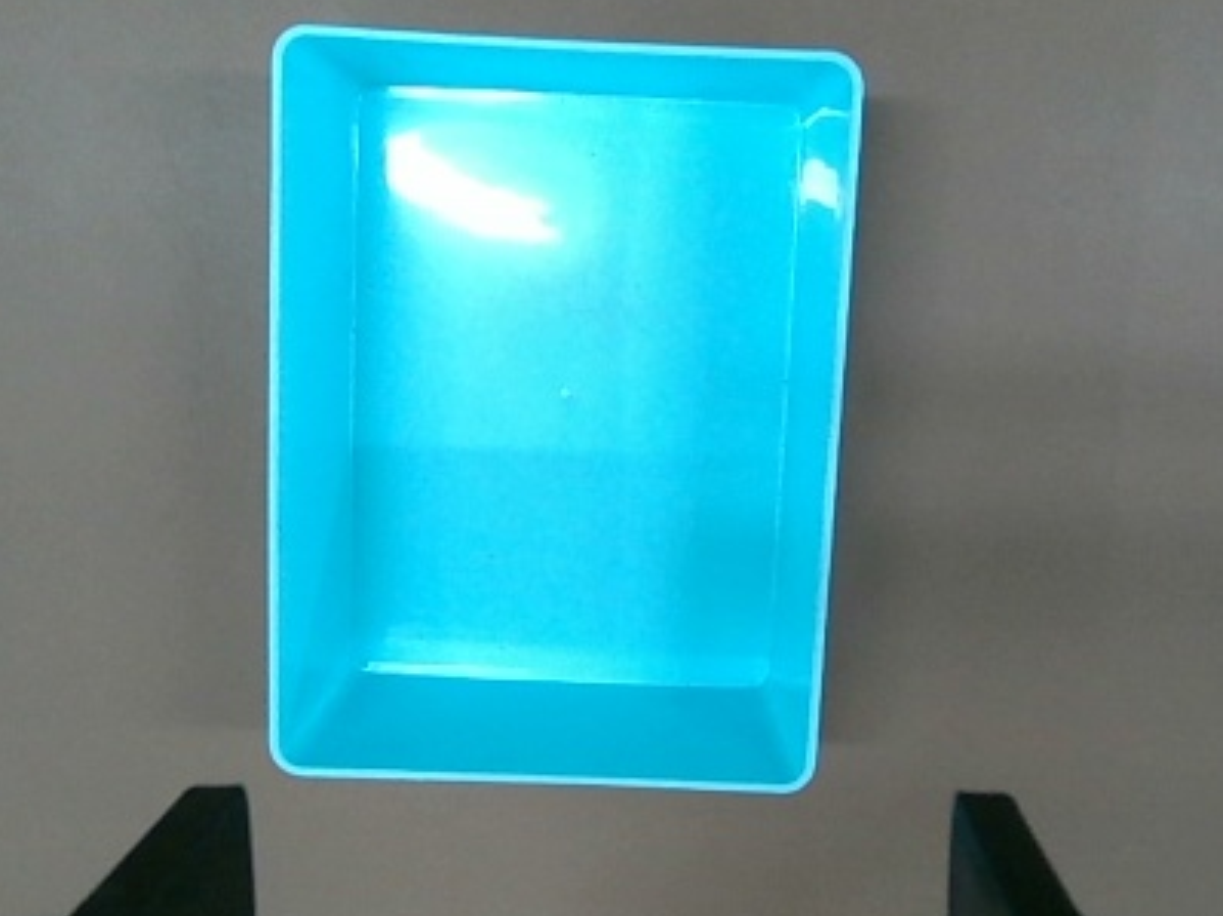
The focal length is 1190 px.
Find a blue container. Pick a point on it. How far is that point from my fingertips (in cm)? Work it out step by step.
Where the fingertips would meet: pixel (600, 860), depth ≈ 16.4 cm
Blue container: pixel (559, 258), depth ≈ 59.6 cm
Forward = object depth - fingertip depth = 59.6 - 16.4 = 43.2 cm
Right of the fingertips ≈ -4.7 cm
Down from the fingertips ≈ -13.9 cm
Total distance = sqrt(forward^2 + right^2 + down^2) = sqrt(43.2^2 + (-4.7)^2 + (-13.9)^2) = 45.6 cm
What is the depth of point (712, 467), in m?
0.613
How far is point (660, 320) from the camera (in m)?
0.602
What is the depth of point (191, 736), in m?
0.622
